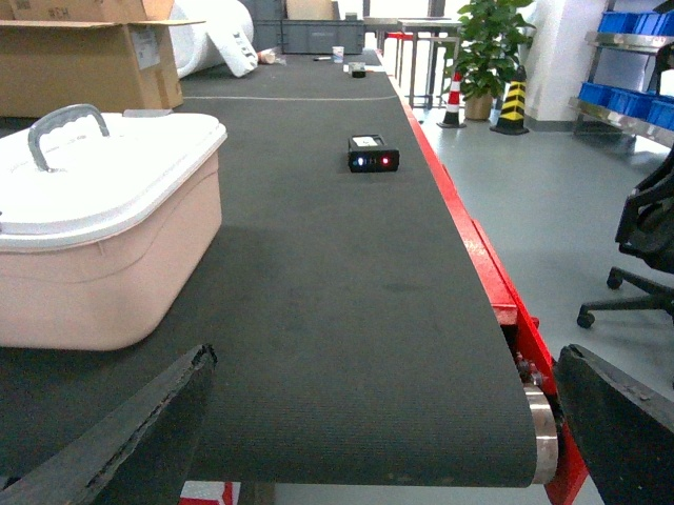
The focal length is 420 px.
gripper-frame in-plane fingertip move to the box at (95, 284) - 21.3 centimeters left, then 11.5 centimeters down.
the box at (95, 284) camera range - 33.8 centimeters.
